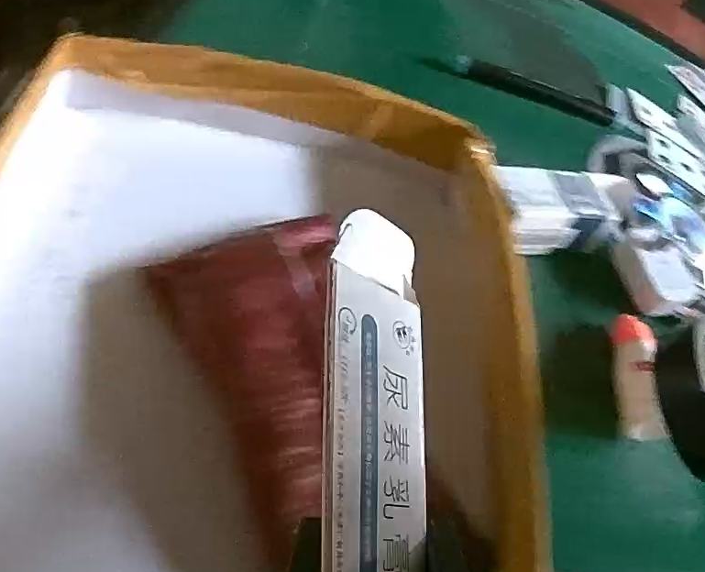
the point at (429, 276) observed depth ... 10 in
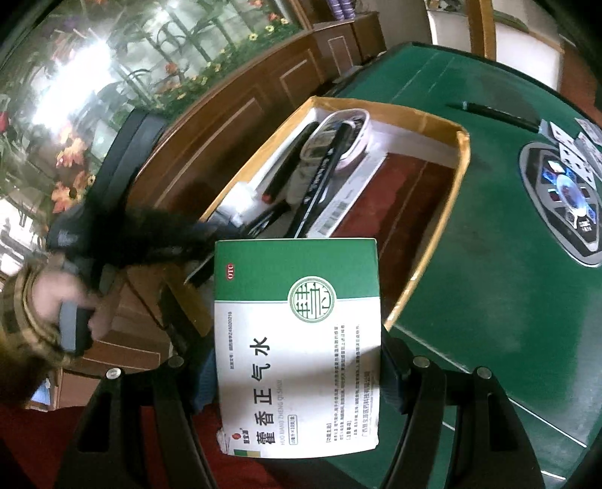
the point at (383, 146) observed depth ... 9 in
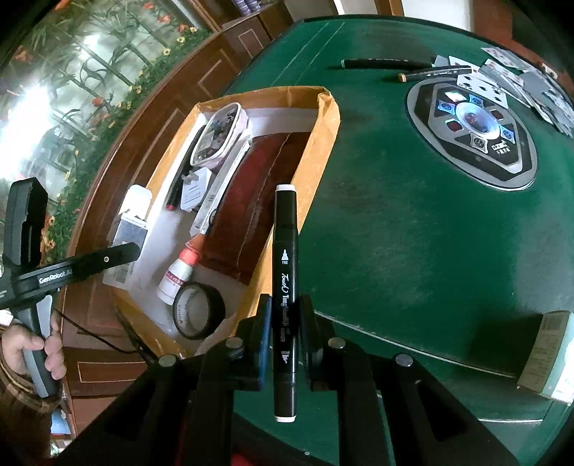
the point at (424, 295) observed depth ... 6 in
